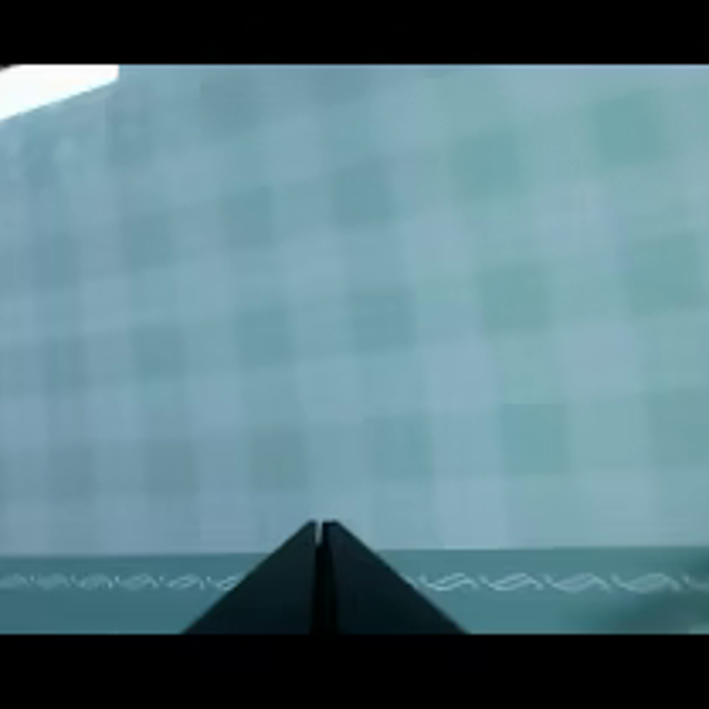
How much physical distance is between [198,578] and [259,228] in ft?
0.772

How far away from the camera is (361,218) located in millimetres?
491

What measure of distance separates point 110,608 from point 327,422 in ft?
0.677

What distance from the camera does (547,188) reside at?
463mm

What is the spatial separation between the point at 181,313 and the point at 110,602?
0.678 feet

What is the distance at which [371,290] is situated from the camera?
485 millimetres

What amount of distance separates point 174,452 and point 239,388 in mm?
64

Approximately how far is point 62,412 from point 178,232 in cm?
15.3

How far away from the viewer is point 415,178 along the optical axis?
1.592ft

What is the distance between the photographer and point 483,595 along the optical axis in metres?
0.453

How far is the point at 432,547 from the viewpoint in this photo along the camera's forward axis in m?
0.465

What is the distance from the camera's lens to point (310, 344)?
49.5 cm

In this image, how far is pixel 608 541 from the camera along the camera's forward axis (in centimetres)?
43.6

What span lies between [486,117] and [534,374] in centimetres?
15.8

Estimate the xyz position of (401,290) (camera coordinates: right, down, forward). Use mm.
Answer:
(29, -39, 480)

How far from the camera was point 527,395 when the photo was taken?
17.90 inches

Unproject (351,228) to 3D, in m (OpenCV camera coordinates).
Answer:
(-0.002, -0.079, 0.492)

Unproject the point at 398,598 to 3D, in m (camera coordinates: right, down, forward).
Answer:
(0.008, 0.046, 0.144)
